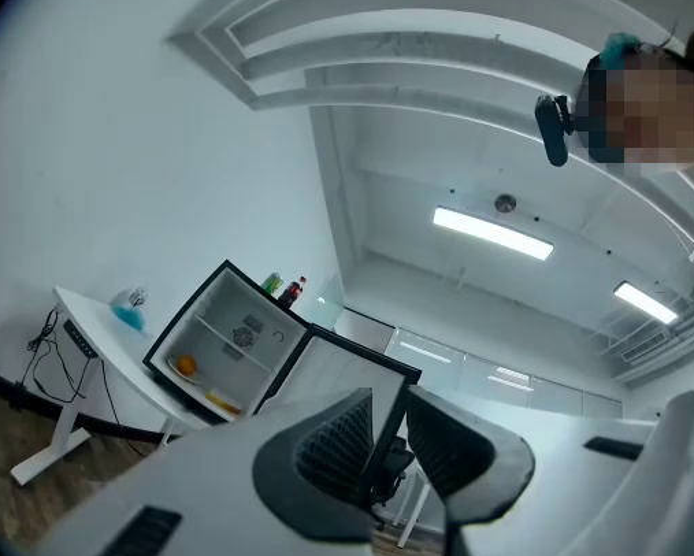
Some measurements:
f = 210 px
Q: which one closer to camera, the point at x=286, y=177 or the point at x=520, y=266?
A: the point at x=286, y=177
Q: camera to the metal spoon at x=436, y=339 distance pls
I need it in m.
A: not in the image
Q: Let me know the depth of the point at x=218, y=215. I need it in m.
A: 1.12 meters
